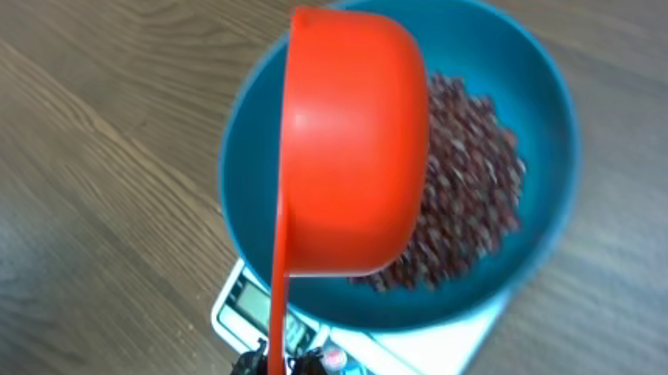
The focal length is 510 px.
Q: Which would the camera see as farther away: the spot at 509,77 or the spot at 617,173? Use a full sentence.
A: Looking at the spot at 509,77 and the spot at 617,173, the one further back is the spot at 617,173.
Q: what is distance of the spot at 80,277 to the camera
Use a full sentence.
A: The photo places the spot at 80,277 at a depth of 0.403 m.
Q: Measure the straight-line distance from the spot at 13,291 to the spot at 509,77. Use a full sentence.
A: Between the spot at 13,291 and the spot at 509,77, the distance is 0.432 m.
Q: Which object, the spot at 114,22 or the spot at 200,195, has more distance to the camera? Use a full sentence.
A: Of the spot at 114,22 and the spot at 200,195, the one farther from the camera is the spot at 114,22.
